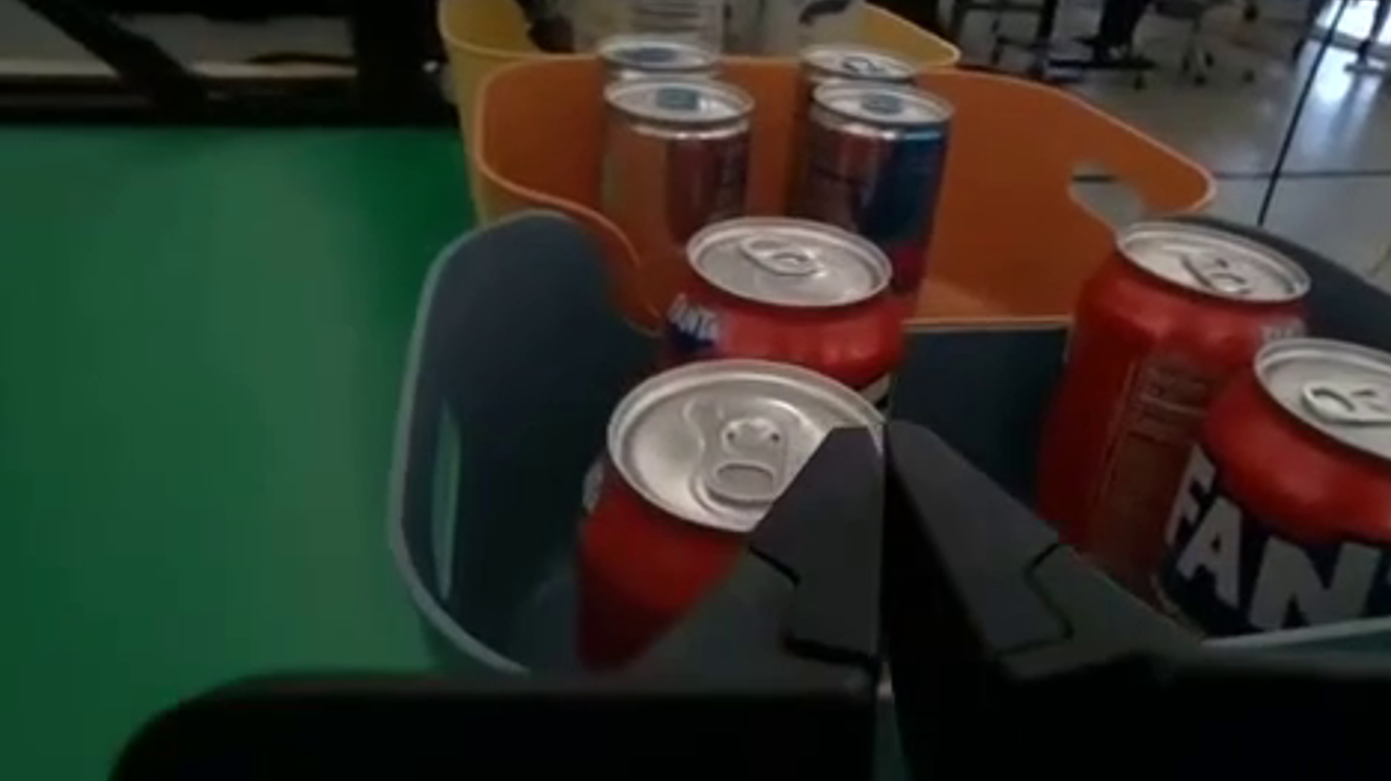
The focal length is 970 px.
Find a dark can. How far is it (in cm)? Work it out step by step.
Pixel: (863, 188)
Edge pixels: (802, 172), (937, 196)
Size in pixels = sqrt((937 - 802)^2 + (196 - 172)^2) = 137 px
True size ≈ 5.1 cm
Distance from the camera = focal length * true size / size in pixels = 970 * 5.1 / 137 = 36.1 cm
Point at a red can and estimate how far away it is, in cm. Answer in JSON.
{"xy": [1347, 515], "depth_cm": 19.7}
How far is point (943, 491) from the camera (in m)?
0.085
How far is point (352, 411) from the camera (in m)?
0.370
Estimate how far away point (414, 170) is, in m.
0.599
